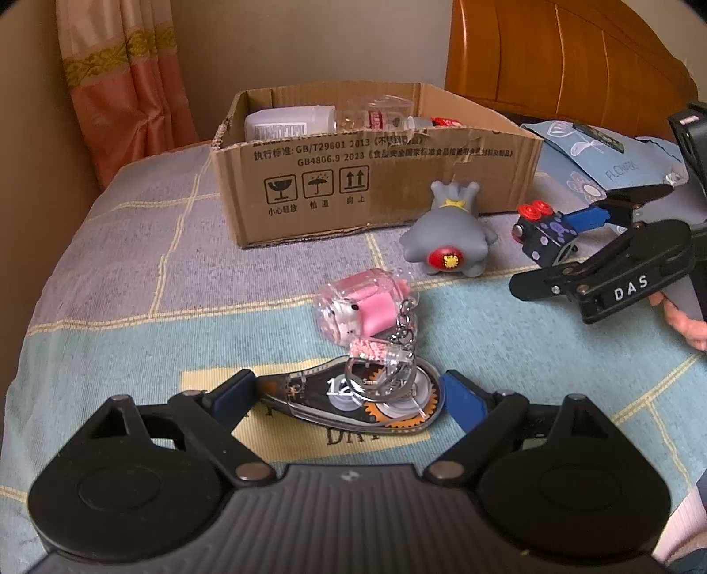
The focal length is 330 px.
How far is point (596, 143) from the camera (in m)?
0.594
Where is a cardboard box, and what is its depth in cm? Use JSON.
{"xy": [374, 178], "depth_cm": 21.3}
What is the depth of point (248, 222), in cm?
21.2
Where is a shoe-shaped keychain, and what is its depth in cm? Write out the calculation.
Position in the image: (381, 389)
Edge pixels: (258, 391), (414, 344)
Span in pixels = √((414 - 258)² + (391 - 344)²) = 163 px
Actual span ≈ 7.4 cm
Distance from the camera = focal length × actual span / span in pixels = 330 × 7.4 / 163 = 15.0 cm
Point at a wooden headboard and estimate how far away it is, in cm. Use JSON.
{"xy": [578, 60], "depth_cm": 64.2}
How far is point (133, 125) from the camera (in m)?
0.475
